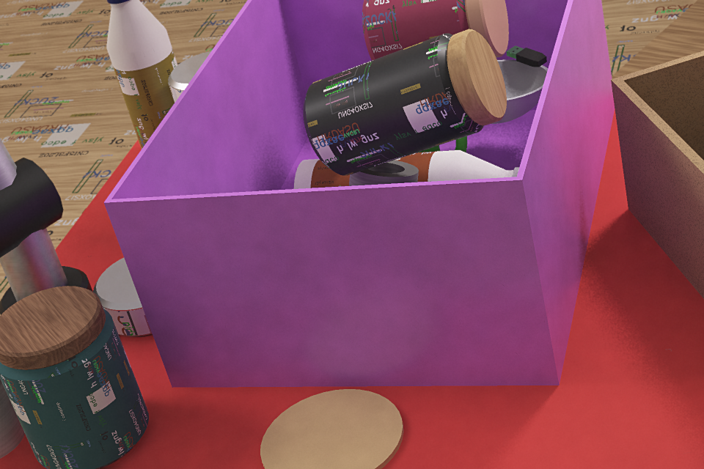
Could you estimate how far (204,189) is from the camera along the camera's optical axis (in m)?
1.133

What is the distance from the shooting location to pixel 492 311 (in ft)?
3.122

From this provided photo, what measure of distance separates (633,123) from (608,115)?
19.0 centimetres

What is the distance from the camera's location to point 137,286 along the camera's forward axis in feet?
3.348

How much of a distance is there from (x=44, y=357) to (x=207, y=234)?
0.140 meters

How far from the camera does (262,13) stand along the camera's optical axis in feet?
4.152

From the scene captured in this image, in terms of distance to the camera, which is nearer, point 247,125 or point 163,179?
point 163,179

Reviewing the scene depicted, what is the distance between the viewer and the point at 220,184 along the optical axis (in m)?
1.162

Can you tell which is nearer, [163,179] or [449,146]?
[163,179]

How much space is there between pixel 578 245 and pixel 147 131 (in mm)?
480

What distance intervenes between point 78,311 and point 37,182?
173 millimetres

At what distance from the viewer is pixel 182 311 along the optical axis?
1.024 metres

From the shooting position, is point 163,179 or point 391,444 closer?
point 391,444

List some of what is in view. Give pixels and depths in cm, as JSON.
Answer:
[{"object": "plug", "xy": [527, 56], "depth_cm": 121.7}, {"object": "jar", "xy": [405, 102], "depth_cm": 100.6}]

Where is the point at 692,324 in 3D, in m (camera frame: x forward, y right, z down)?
(0.998, 0.244, 0.064)

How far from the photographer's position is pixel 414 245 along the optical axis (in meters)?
0.936

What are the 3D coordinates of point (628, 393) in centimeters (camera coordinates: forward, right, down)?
(95.1, 18.8, 10.9)

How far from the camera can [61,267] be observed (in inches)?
45.62
